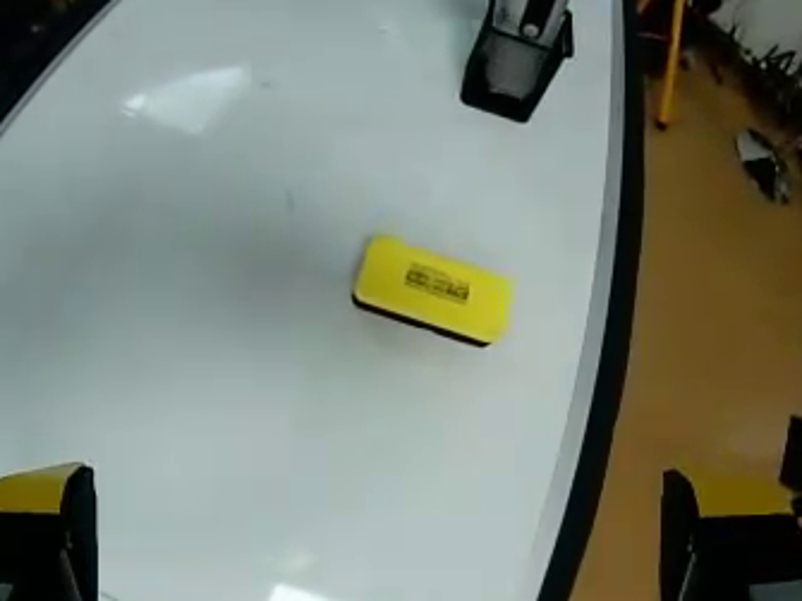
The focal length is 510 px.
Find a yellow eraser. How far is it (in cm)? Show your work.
Position in the image: (432, 293)
Edge pixels: (362, 268), (505, 315)
Span in the image = sqrt((505 - 362)**2 + (315 - 268)**2) = 151 px
Real span ~ 10.6 cm
Depth = focal length * real span / span in the image = 510 * 10.6 / 151 = 35.8 cm
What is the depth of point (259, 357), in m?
0.34
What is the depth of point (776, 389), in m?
1.26
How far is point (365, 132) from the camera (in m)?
0.43
